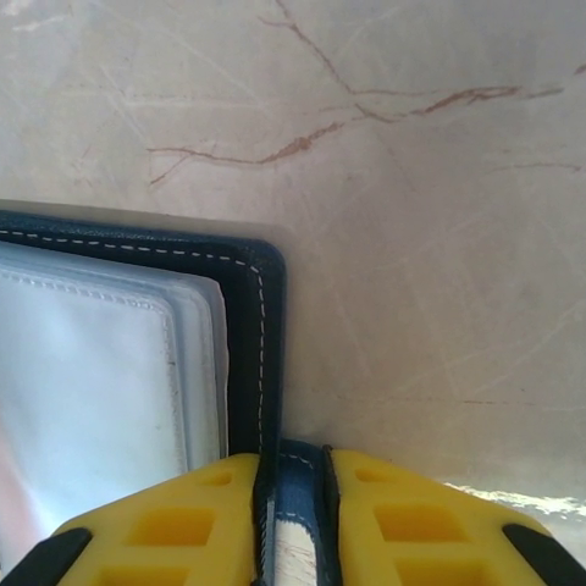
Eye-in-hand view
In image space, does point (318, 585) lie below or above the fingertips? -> Below
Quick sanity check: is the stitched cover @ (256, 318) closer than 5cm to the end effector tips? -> Yes
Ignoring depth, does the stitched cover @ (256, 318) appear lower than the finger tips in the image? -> No
